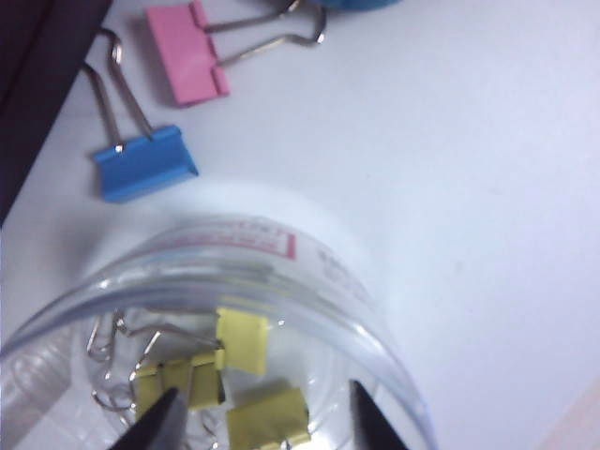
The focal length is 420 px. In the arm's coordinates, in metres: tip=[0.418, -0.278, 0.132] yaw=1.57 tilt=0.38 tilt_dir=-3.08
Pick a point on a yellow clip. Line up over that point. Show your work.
Yellow clip: at (269, 419)
Going straight down, the gripper lands at: (282, 328)
Gap right in the picture ~ -0.003 m
Gap up in the picture ~ -0.028 m
Picture right, in the arm's axes = (cos(yaw), sin(yaw)) = (cos(1.57), sin(1.57)) = (0.001, 1.000)
Picture up, in the arm's axes = (-sin(yaw), cos(yaw)) = (-1.000, 0.001)
Move = gap right * picture right + gap up * picture up = -0.003 * (0.001, 1.000) + (-0.028) * (-1.000, 0.001) = (0.028, -0.003) m
Goal = tip + move = (0.418, -0.278) + (0.028, -0.003) = (0.446, -0.281) m
Distance to move = sqrt(0.028**2 + (-0.003)**2) = 0.028 m
Lined up before the move (within 0.02 m)? 0.028 >= 0.02, so no
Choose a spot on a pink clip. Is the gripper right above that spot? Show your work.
Pink clip: at (192, 53)
Going straight down, the gripper lands at: (282, 328)
Gap right in the picture ~ -0.024 m
Gap up in the picture ~ 0.080 m
Picture right, in the arm's axes = (cos(yaw), sin(yaw)) = (cos(1.57), sin(1.57)) = (0.001, 1.000)
Picture up, in the arm's axes = (-sin(yaw), cos(yaw)) = (-1.000, 0.001)
Move = gap right * picture right + gap up * picture up = -0.024 * (0.001, 1.000) + 0.080 * (-1.000, 0.001) = (-0.080, -0.024) m
Goal = tip + move = (0.418, -0.278) + (-0.080, -0.024) = (0.338, -0.302) m
Distance to move = sqrt((-0.080)**2 + (-0.024)**2) = 0.084 m
Lined up (within 0.02 m)? 0.084 >= 0.02, so no
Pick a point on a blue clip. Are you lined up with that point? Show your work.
Blue clip: at (146, 164)
Going straight down, the gripper lands at: (282, 328)
Gap right in the picture ~ -0.038 m
Gap up in the picture ~ 0.051 m
Picture right, in the arm's axes = (cos(yaw), sin(yaw)) = (cos(1.57), sin(1.57)) = (0.001, 1.000)
Picture up, in the arm's axes = (-sin(yaw), cos(yaw)) = (-1.000, 0.001)
Move = gap right * picture right + gap up * picture up = -0.038 * (0.001, 1.000) + 0.051 * (-1.000, 0.001) = (-0.051, -0.038) m
Goal = tip + move = (0.418, -0.278) + (-0.051, -0.038) = (0.367, -0.316) m
Distance to move = sqrt((-0.051)**2 + (-0.038)**2) = 0.064 m
Lined up (within 0.02 m)? 0.064 >= 0.02, so no
